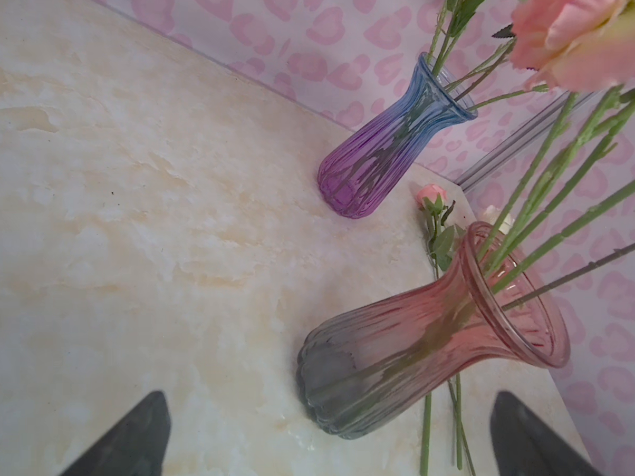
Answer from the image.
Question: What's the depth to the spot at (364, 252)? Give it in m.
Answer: About 0.521 m

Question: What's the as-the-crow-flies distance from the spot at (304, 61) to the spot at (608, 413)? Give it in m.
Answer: About 0.805 m

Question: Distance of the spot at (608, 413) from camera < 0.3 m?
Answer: No

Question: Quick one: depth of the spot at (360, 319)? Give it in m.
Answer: About 0.317 m

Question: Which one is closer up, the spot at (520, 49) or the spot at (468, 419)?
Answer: The spot at (520, 49)

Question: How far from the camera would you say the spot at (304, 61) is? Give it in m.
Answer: About 0.597 m

